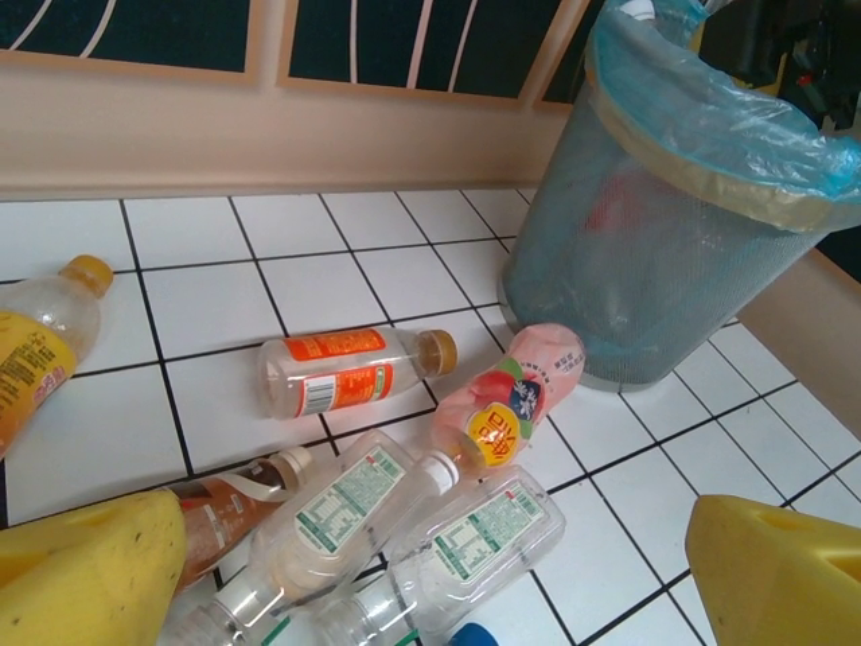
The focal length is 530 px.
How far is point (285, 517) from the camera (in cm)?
30.0
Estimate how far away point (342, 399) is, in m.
0.387
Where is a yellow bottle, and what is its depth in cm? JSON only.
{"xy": [34, 355], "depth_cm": 31.7}
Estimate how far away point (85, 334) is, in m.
0.355
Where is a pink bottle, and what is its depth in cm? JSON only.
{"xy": [519, 396], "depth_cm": 40.6}
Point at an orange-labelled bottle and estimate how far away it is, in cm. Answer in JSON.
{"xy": [349, 374], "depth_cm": 38.1}
